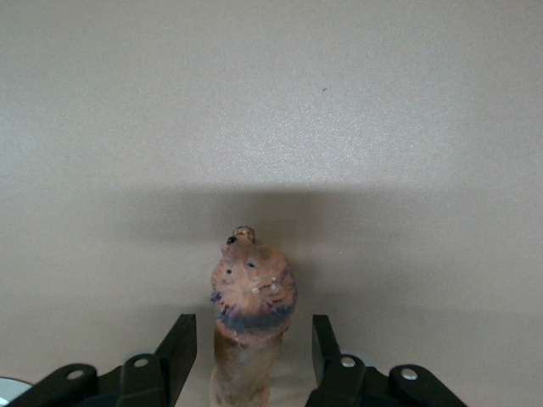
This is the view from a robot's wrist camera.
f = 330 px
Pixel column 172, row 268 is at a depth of nineteen centimetres.
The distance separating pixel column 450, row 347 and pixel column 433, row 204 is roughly eight centimetres.
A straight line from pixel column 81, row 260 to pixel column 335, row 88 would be seventeen centimetres long.
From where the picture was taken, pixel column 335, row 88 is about seventeen centimetres away.
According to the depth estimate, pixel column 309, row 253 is eighteen centimetres from the camera.
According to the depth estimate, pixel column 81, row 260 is nineteen centimetres from the camera.
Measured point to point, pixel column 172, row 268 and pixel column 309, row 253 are eight centimetres apart.
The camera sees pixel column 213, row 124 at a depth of eighteen centimetres.
